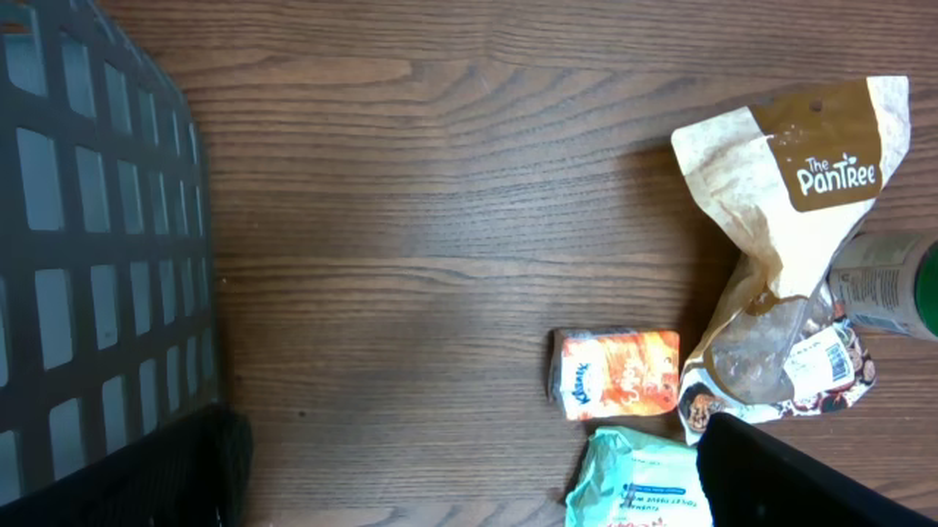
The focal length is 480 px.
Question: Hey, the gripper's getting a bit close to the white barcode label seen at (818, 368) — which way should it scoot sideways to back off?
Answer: left

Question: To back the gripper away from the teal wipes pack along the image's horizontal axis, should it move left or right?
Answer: left

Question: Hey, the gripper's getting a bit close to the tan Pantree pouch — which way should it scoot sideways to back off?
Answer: left

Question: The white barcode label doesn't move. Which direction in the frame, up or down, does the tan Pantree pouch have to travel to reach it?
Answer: down

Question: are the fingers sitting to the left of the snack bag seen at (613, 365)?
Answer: yes

